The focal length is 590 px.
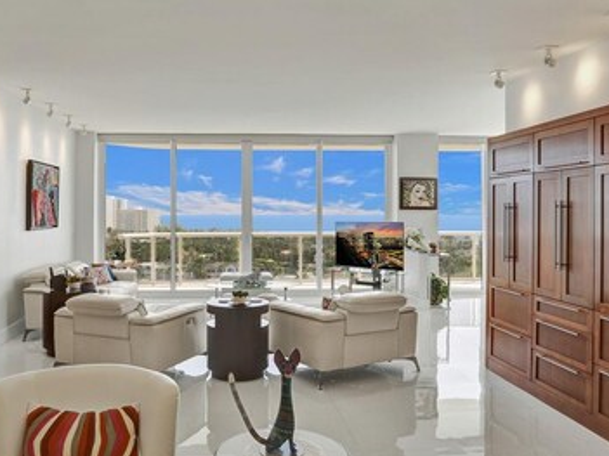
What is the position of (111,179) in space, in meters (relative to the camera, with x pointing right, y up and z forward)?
(-3.24, 0.82, 9.60)

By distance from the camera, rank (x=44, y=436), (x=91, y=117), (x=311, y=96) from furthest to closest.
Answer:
(x=91, y=117) → (x=311, y=96) → (x=44, y=436)

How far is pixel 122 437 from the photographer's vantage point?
2398 mm

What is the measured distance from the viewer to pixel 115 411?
2455mm

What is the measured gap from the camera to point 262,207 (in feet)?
32.6

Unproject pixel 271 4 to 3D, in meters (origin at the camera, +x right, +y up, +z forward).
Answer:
(-0.21, 1.38, 3.55)

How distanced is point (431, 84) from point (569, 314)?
8.83 feet

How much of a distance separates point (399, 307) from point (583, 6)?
110 inches

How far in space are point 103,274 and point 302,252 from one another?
360 centimetres

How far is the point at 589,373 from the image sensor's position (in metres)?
4.17

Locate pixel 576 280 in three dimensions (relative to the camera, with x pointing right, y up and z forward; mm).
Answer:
(1875, -352, 4300)

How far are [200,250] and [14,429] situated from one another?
754 centimetres

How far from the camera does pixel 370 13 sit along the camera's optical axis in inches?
148

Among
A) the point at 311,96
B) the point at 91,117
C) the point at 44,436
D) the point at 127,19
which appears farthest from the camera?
the point at 91,117

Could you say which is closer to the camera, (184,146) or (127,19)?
(127,19)

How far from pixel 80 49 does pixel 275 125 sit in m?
4.48

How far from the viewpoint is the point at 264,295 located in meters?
6.68

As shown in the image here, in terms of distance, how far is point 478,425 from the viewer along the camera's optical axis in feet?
13.9

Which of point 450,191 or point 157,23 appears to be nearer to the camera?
point 157,23

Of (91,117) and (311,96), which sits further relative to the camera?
(91,117)

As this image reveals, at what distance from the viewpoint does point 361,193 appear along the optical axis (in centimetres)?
1032

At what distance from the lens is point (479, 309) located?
900cm

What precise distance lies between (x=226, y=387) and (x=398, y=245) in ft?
16.4
